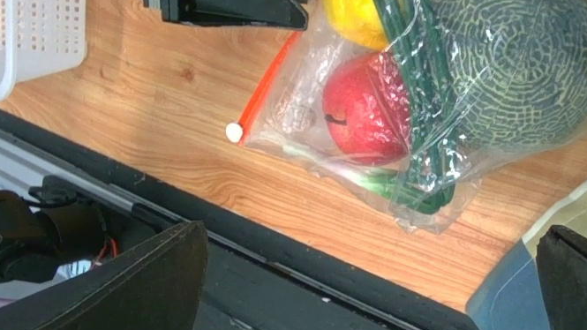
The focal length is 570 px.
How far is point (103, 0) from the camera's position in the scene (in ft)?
2.110

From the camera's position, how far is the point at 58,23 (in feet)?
2.038

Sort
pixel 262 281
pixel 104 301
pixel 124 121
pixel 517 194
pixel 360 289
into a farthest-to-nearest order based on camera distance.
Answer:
pixel 124 121
pixel 262 281
pixel 360 289
pixel 517 194
pixel 104 301

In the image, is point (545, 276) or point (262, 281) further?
point (262, 281)

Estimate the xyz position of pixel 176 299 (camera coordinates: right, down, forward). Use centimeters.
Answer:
(-2.5, 3.0, 13.1)

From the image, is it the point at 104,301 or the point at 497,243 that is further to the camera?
the point at 497,243

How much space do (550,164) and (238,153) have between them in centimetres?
28.7

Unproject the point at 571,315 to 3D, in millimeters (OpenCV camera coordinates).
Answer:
(60, 33, 116)

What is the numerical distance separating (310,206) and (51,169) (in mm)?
377

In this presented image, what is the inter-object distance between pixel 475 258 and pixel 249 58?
0.269 meters

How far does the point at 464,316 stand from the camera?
0.435m

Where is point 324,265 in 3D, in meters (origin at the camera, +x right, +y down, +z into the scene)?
(0.029, 0.090, 0.515)

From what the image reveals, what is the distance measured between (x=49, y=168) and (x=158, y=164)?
189 mm

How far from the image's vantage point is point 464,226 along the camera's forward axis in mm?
425

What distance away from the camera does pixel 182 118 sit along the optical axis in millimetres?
593

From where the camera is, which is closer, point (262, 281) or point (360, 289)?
point (360, 289)

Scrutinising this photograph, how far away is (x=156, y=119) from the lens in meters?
0.614

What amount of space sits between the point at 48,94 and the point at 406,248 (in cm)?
48.8

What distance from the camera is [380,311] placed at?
48.3 cm

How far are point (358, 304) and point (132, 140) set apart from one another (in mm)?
309

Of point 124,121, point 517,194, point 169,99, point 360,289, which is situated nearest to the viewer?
point 517,194

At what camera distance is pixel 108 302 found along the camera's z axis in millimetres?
100

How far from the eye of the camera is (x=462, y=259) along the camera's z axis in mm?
429
